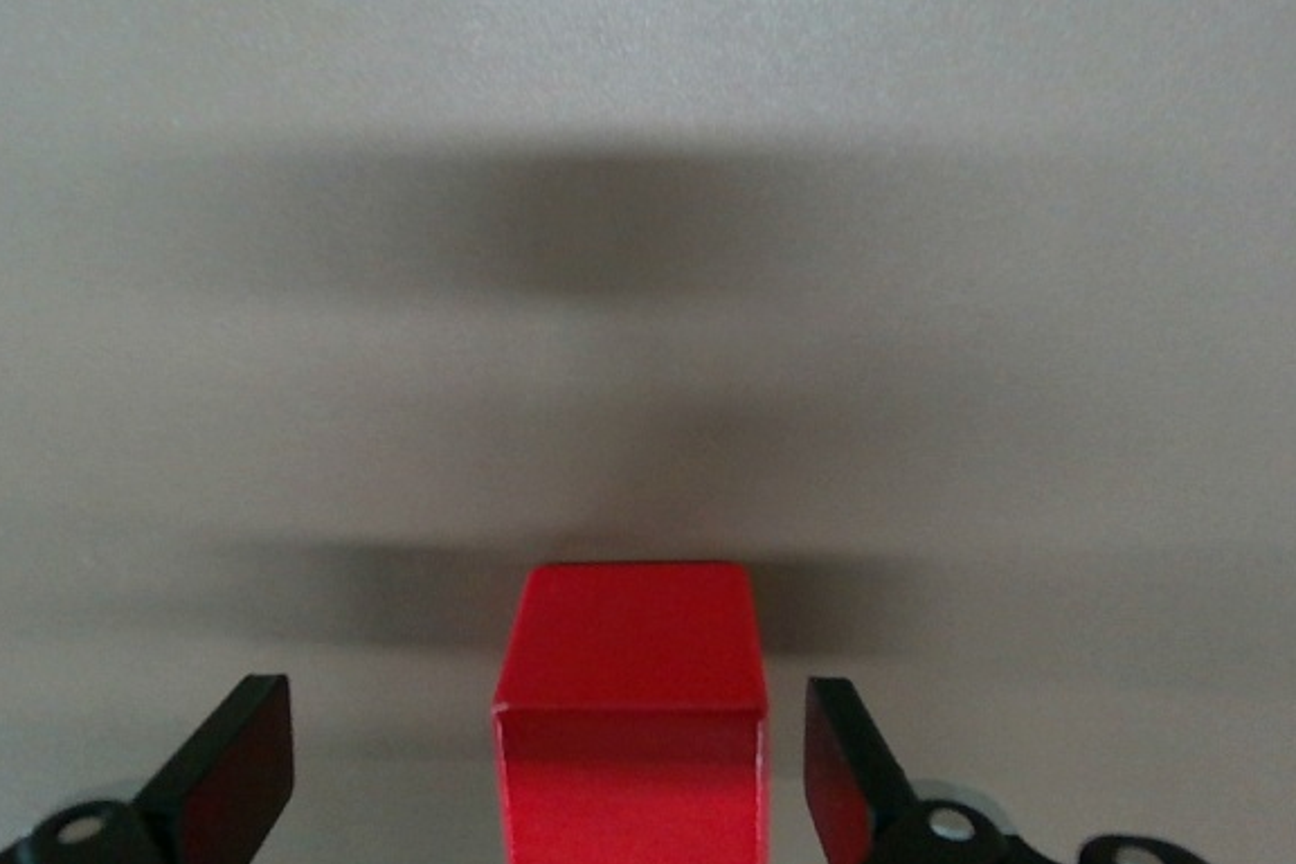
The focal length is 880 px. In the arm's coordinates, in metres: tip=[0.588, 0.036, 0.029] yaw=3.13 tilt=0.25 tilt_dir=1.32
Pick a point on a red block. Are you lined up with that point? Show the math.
Red block: pixel (631, 718)
Going straight down, the gripper lands at: (550, 697)
Gap right in the picture ≈ 0.015 m
Gap up in the picture ≈ 0.005 m (measured parallel to the ground, though from here the point appears below the landing spot)
Picture right, in the arm's axes = (cos(yaw), sin(yaw)) = (cos(3.13), sin(3.13)) = (-1.000, 0.012)
Picture up, in the arm's axes = (-sin(yaw), cos(yaw)) = (-0.012, -1.000)
Move = gap right × picture right + gap up × picture up = 0.015 × (-1.000, 0.012) + 0.005 × (-0.012, -1.000) = (-0.015, -0.005) m
Target = tip + move = (0.588, 0.036) + (-0.015, -0.005) = (0.573, 0.031) m
Length of the move = √((-0.015)² + (-0.005)²) = 0.016 m
Lined up (within 0.02 m)? 0.016 < 0.02, so yes
